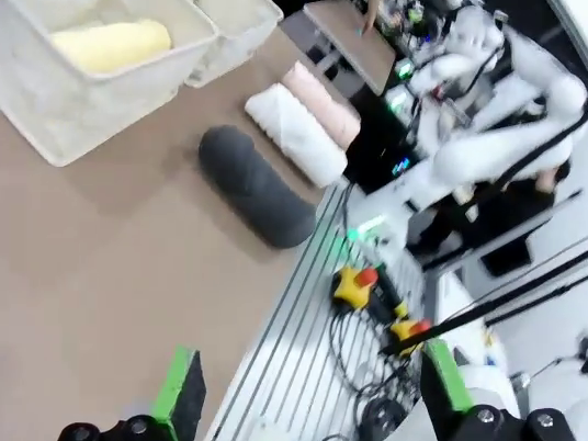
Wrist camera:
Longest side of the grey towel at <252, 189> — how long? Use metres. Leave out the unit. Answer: 0.212
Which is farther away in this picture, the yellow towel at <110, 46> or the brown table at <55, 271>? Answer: yellow towel
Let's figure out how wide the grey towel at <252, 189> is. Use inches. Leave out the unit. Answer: 3.3
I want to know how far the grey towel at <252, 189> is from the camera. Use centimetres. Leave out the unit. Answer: 54.6
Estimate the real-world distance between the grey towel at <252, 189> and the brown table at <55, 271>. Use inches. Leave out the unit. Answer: 11.4
